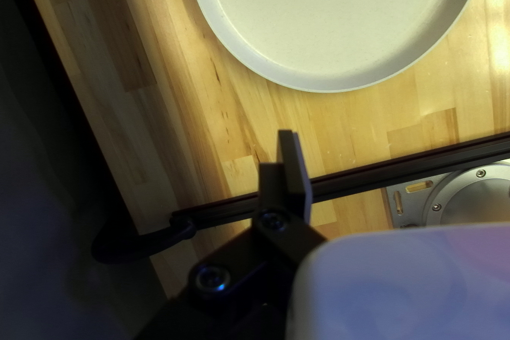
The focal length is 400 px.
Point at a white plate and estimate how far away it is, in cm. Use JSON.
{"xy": [329, 8], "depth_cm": 36.1}
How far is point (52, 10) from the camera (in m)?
0.37
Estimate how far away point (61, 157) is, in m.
0.47
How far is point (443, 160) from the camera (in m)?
0.41
